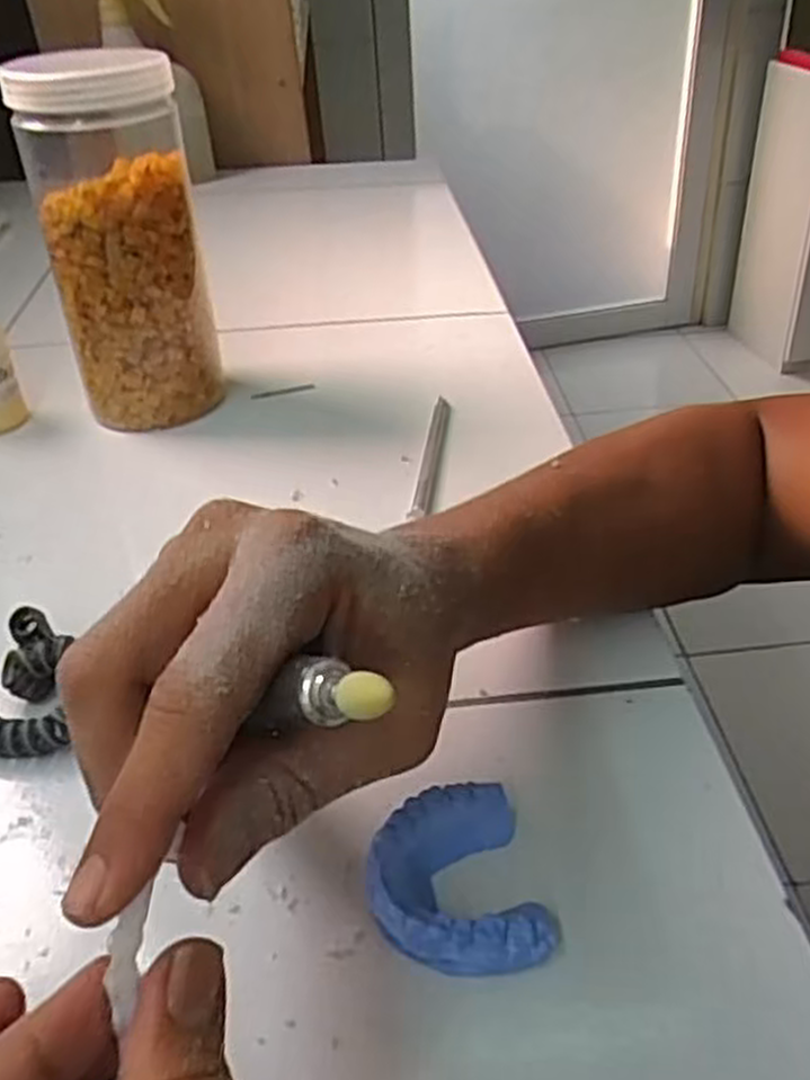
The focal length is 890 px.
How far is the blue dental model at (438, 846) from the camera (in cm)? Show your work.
Opposite edges: (371, 914), (554, 914)
True size ≈ 6.0 cm
Size in pixels = 554 - 371 = 183 px
Depth = focal length × true size / size in pixels = 890 × 6.0 / 183 = 29.2 cm
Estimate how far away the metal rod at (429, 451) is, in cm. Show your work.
Opposite edges: (446, 399), (418, 518)
True size ≈ 7.2 cm
Size in pixels = √((446 - 418)² + (518 - 399)²) = 122 px
Depth = focal length × true size / size in pixels = 890 × 7.2 / 122 = 52.5 cm
